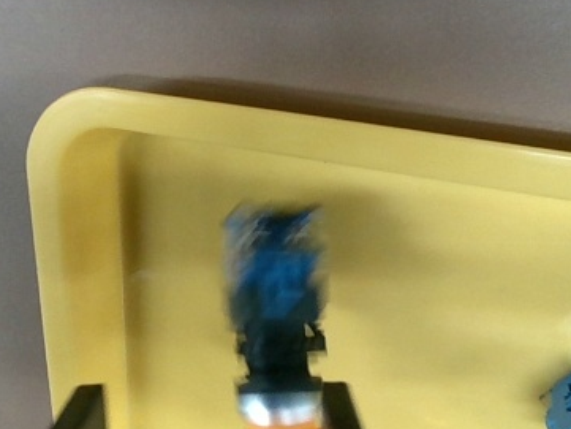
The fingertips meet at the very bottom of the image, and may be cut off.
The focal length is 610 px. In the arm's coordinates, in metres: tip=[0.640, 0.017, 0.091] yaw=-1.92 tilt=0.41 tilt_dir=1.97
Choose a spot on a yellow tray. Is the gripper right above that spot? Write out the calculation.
Yellow tray: pixel (492, 263)
Going straight down, the gripper lands at: (263, 310)
Offset right in the image: about 0.074 m
Offset up in the image: about 0.007 m
Image right, in the arm's axes = (cos(yaw), sin(yaw)) = (cos(-1.92), sin(-1.92)) = (-0.342, -0.940)
Image up, in the arm's axes = (-sin(yaw), cos(yaw)) = (0.940, -0.342)
Move = offset right * image right + offset up * image up = 0.074 * (-0.342, -0.940) + 0.007 * (0.940, -0.342) = (-0.019, -0.072) m
Goal = tip + move = (0.640, 0.017) + (-0.019, -0.072) = (0.621, -0.055) m
Length of the move = sqrt((-0.019)^2 + (-0.072)^2) = 0.074 m
Lined up (within 0.02 m)? 0.074 >= 0.02, so no
